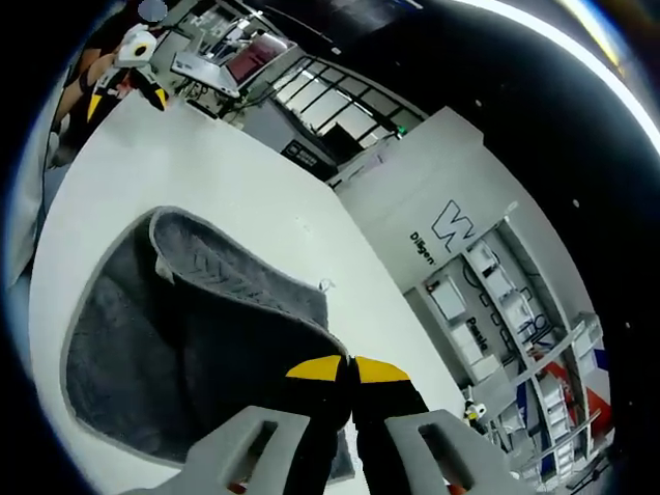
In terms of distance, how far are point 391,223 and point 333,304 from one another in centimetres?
242.0

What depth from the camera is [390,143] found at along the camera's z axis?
101.94 inches

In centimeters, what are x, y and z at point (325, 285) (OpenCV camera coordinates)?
(-1.0, 8.9, 50.6)

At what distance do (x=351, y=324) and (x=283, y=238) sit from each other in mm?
252

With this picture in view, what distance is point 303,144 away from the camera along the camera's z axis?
2.29 meters

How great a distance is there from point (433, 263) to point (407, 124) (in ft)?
8.55

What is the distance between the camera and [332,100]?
4.33 metres

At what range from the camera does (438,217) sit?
246.5cm

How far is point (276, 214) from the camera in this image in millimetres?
549

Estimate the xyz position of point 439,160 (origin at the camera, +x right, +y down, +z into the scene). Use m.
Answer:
(1.397, -1.147, 2.429)

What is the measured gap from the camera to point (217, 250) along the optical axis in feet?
0.97

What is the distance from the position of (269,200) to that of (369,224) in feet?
7.79

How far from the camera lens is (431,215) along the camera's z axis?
98.67 inches

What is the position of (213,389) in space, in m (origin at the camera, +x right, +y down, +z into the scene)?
(-0.113, 0.131, 0.154)

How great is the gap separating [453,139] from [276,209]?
111.23 inches

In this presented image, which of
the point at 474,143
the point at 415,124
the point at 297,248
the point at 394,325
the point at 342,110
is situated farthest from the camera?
the point at 342,110

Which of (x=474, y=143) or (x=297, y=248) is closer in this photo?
(x=297, y=248)

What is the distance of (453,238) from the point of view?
2.36m

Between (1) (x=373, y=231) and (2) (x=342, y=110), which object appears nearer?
(1) (x=373, y=231)

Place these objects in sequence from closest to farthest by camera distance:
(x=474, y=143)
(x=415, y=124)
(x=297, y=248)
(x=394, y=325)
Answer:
(x=297, y=248), (x=394, y=325), (x=474, y=143), (x=415, y=124)

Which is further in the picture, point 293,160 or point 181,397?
point 293,160

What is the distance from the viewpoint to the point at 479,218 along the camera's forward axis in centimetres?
220.4

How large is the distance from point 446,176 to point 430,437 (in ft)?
9.60
